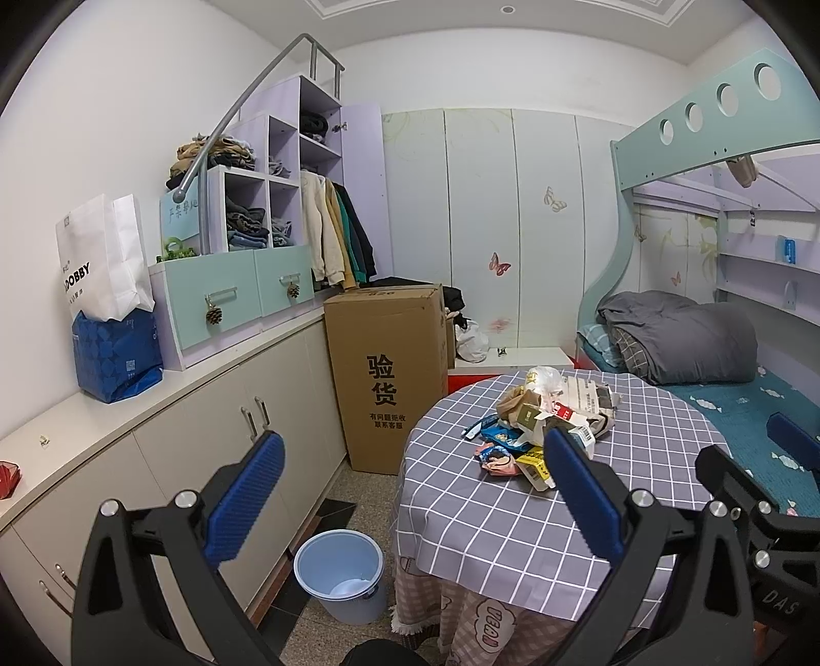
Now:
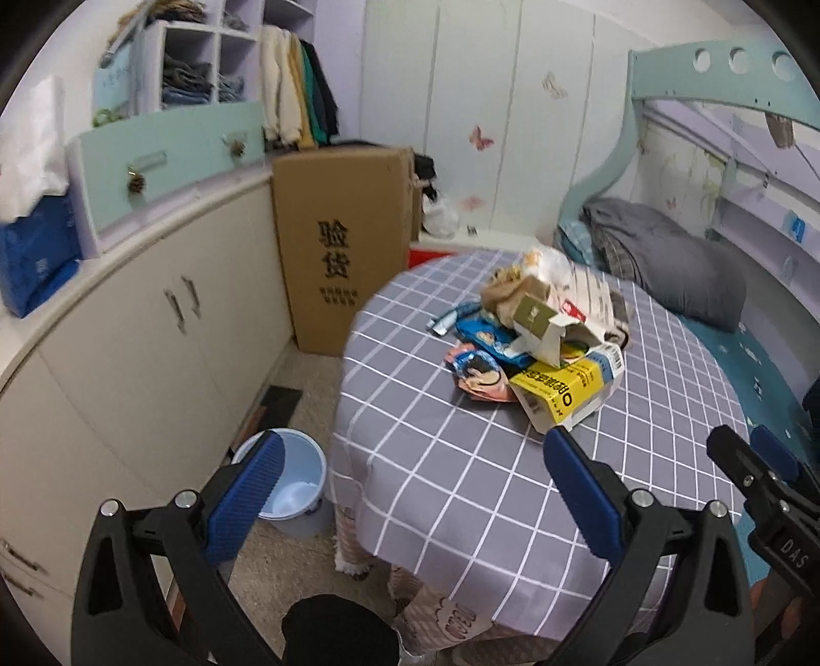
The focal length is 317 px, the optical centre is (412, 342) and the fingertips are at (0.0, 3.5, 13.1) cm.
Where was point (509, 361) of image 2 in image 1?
[516, 449]
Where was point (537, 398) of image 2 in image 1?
[534, 468]
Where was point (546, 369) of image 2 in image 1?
[538, 449]
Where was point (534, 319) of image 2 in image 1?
[529, 419]
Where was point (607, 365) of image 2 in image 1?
[578, 439]
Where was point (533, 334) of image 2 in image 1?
[529, 429]
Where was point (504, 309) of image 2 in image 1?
[512, 416]
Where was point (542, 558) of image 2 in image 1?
[541, 562]
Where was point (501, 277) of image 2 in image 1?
[510, 394]
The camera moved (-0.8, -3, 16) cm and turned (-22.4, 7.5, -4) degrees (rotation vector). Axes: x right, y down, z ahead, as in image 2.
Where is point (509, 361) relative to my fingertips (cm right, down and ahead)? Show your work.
Same point in image 1: (516, 449)
Lens distortion: too large to triangulate
Estimated depth ≈ 28.3 cm
Right of the camera ≈ 9.0 cm
Down from the camera ≈ 1.8 cm
Offset = (right, down, depth) − fingertips = (9.0, 1.8, 28.3) − (0.0, 3.5, 13.1) = (9.0, -1.7, 15.2) cm
Between the fingers? no
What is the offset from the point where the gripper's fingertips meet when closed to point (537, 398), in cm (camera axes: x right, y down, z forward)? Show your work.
Same point in image 1: (534, 468)
Lens distortion: too large to triangulate
Estimated depth ≈ 23.0 cm
Right of the camera ≈ 9.7 cm
Down from the camera ≈ 4.4 cm
Offset = (right, down, depth) − fingertips = (9.7, 4.4, 23.0) − (0.0, 3.5, 13.1) = (9.7, 0.9, 9.9) cm
Between the fingers? no
